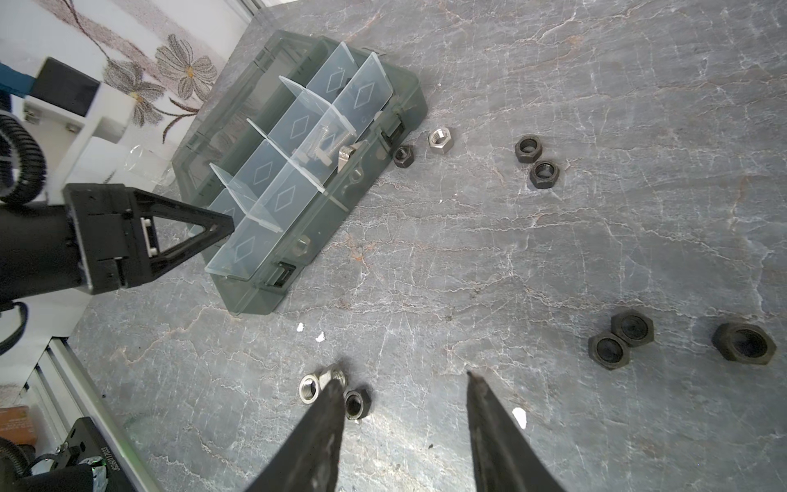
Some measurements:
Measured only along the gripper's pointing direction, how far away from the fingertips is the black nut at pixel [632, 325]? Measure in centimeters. Approx. 7.7 cm.
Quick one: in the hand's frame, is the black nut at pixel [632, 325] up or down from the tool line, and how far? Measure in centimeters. Down 4.6 cm.
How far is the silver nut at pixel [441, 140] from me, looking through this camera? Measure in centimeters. Approx. 30.4 cm.
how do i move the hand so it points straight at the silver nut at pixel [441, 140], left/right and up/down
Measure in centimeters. Right 4.5 cm / up 3.7 cm.
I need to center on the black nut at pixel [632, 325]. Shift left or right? Right.
